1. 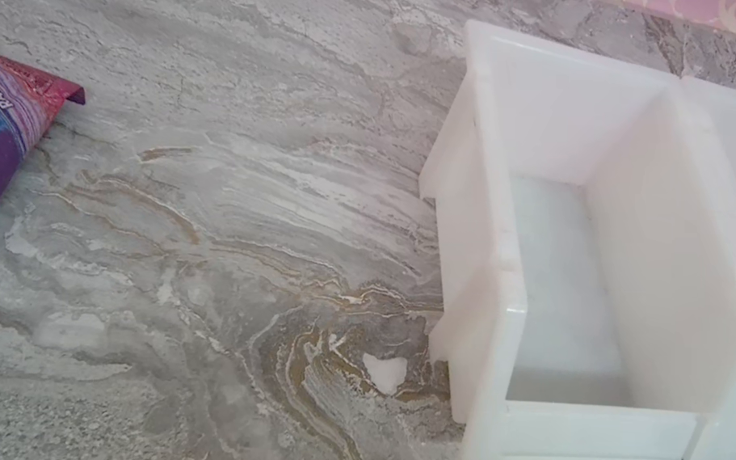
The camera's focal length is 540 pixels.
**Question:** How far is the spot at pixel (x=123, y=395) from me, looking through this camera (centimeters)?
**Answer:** 21.5 cm

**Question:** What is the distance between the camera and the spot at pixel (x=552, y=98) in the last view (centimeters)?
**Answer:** 28.4 cm

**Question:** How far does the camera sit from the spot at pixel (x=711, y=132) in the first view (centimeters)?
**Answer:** 26.7 cm

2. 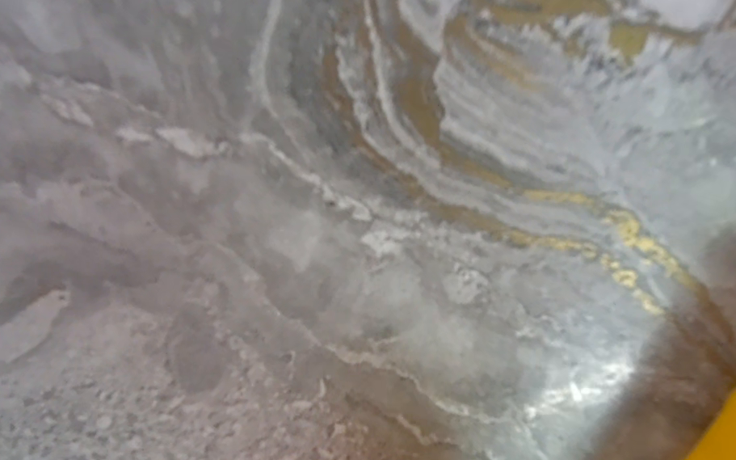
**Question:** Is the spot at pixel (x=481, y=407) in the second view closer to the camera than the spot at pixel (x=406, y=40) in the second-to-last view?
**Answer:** Yes

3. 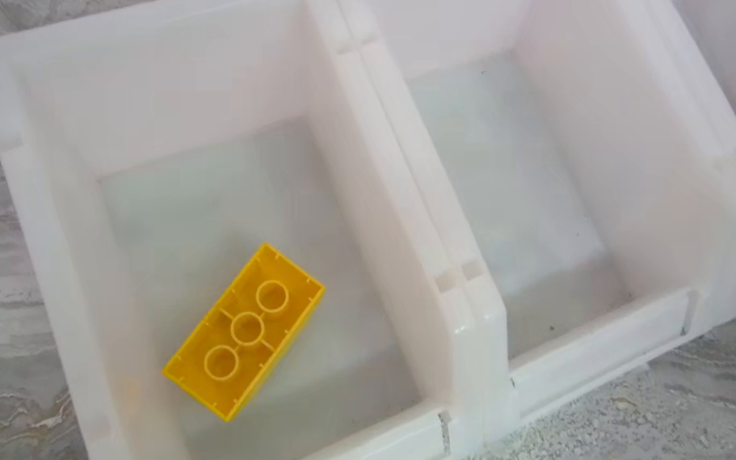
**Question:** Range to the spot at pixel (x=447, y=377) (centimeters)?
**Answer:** 18.7 cm

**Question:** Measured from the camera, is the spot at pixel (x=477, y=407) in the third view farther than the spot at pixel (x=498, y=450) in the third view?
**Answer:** No

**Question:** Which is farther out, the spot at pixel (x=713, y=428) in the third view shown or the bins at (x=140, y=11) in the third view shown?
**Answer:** The spot at pixel (x=713, y=428) in the third view shown

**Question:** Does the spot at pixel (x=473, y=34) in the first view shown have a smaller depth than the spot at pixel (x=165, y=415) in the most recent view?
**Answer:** No

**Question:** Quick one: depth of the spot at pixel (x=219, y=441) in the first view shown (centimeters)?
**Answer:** 21.3 cm

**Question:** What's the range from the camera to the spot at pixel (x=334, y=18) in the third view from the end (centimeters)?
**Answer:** 36.7 cm

